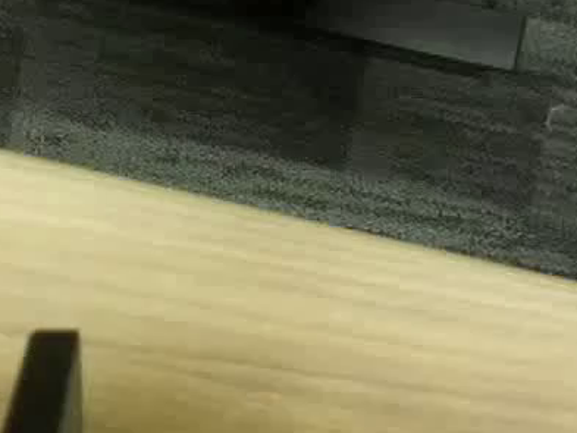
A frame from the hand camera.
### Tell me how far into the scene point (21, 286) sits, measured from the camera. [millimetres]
261 millimetres

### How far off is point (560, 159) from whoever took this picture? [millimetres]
1409 millimetres

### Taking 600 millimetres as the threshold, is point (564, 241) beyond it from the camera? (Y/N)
Y

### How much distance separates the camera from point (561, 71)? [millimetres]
1411 millimetres

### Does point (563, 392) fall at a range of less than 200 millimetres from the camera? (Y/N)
N

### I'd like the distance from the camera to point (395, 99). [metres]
1.381 metres

